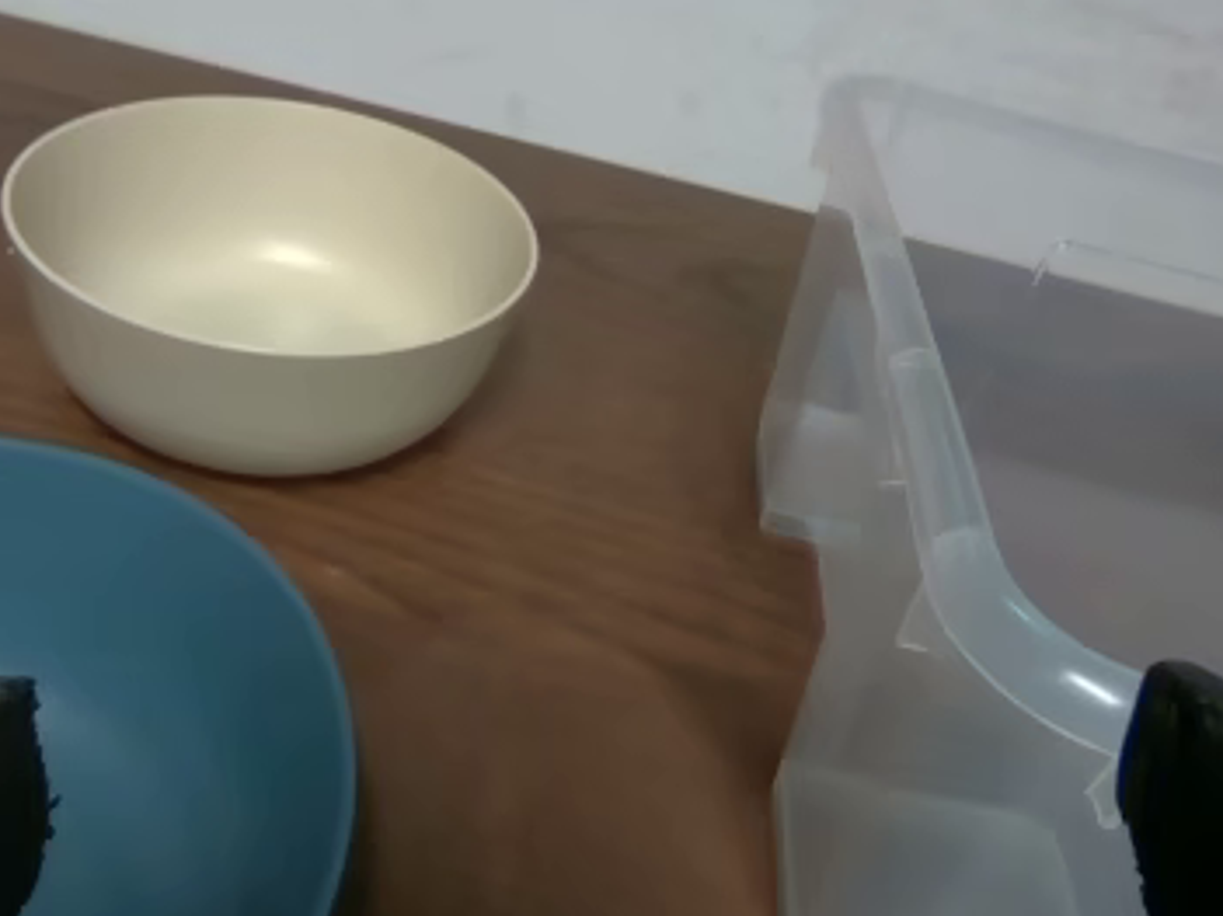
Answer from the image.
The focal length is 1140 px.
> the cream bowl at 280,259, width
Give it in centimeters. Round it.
15
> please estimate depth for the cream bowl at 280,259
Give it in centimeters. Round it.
45
